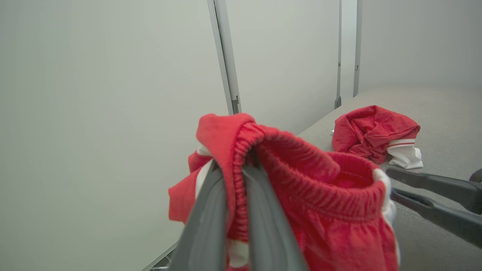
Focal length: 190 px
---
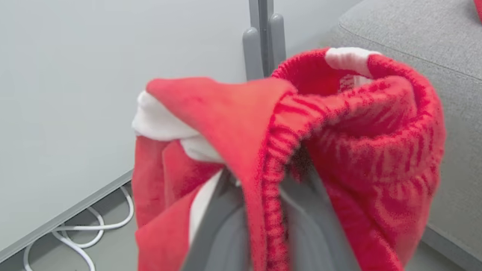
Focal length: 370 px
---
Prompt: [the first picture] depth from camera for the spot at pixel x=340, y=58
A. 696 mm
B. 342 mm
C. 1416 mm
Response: C. 1416 mm

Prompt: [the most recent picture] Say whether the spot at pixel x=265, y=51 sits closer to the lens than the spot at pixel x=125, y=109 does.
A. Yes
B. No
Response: B. No

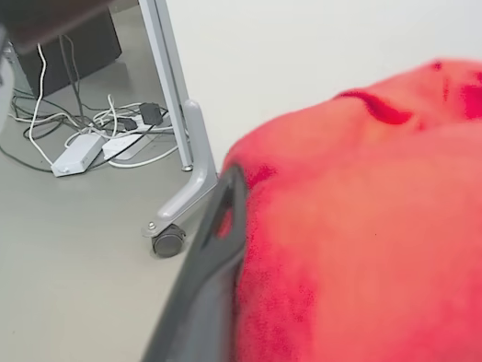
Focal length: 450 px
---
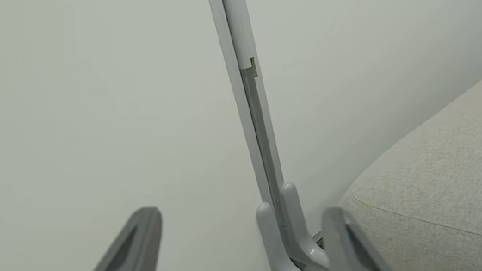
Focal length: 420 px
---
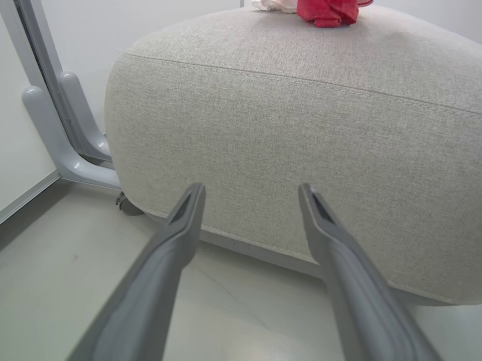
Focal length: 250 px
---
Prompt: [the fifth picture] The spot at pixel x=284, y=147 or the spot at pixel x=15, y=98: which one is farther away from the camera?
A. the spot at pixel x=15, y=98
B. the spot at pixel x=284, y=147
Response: A. the spot at pixel x=15, y=98

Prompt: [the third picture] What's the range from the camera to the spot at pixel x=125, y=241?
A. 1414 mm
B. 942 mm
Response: B. 942 mm

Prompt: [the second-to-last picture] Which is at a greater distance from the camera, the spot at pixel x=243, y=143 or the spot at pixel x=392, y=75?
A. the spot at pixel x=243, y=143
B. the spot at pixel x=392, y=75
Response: B. the spot at pixel x=392, y=75

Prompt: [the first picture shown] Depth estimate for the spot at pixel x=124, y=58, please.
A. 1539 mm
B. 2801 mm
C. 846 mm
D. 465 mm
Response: D. 465 mm

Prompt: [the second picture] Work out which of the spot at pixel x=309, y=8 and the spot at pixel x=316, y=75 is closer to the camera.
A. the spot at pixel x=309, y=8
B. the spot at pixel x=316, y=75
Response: B. the spot at pixel x=316, y=75

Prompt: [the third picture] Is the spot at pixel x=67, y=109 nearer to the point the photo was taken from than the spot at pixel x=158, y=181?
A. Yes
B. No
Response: B. No

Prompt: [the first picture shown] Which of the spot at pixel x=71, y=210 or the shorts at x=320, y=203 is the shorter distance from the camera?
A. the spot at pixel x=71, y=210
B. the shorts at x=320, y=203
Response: B. the shorts at x=320, y=203

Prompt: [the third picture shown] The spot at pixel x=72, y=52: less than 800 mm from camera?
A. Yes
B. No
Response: B. No

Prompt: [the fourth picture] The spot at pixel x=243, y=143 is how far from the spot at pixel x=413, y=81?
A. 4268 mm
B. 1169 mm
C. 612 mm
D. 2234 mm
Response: C. 612 mm

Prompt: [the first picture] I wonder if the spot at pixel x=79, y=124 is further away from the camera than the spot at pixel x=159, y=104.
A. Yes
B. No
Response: B. No

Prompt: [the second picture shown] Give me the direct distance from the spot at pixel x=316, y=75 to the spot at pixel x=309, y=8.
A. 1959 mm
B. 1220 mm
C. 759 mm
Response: C. 759 mm

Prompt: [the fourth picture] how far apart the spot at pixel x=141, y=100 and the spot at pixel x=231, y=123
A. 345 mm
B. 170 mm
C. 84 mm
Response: B. 170 mm

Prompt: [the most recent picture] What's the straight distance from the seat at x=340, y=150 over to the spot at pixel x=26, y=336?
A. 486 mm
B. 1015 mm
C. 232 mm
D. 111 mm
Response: A. 486 mm

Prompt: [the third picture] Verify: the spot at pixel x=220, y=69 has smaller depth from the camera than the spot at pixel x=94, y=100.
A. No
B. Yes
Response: B. Yes

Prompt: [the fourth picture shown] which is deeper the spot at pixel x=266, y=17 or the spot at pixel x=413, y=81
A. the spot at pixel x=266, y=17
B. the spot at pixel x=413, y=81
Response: B. the spot at pixel x=413, y=81

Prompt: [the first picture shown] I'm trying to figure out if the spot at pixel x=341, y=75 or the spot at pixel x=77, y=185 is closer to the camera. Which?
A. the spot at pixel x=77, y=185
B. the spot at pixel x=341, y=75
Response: A. the spot at pixel x=77, y=185

